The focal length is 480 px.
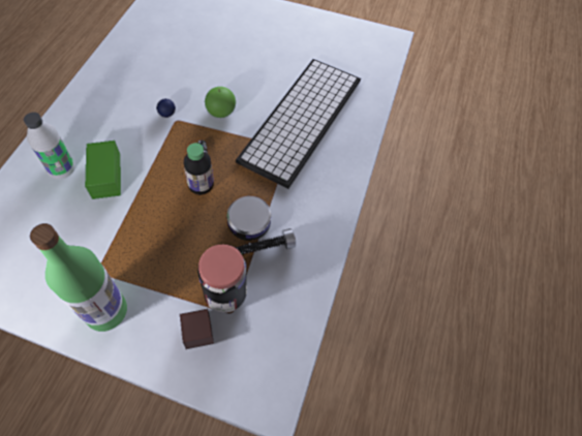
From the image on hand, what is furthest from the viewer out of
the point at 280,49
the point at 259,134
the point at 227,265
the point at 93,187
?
the point at 280,49

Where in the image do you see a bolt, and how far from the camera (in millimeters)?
(270, 243), 899 millimeters

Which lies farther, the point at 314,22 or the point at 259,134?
the point at 314,22

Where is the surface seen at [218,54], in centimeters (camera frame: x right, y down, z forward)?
(-18.1, -40.9, 116.8)

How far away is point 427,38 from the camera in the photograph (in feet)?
8.165

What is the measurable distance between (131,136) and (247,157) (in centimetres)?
26.6

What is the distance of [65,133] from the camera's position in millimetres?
1020

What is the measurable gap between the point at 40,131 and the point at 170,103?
0.921 feet

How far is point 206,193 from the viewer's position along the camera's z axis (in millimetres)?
969

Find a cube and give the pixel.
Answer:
(196,329)

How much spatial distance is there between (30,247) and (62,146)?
204mm

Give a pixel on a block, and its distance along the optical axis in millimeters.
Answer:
[102, 169], 922 millimeters

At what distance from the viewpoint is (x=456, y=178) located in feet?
6.793

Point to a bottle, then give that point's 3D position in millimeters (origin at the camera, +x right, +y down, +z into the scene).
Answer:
[80,280], at (-294, 87, 656)

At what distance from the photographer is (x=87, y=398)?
154.9 centimetres

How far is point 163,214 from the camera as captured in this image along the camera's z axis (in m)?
0.941

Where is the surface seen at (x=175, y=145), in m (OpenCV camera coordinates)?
(-0.253, -0.159, 1.024)

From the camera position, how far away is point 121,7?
2.472 metres

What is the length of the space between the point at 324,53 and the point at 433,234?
100.2cm

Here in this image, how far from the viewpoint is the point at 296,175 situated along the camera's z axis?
3.254ft
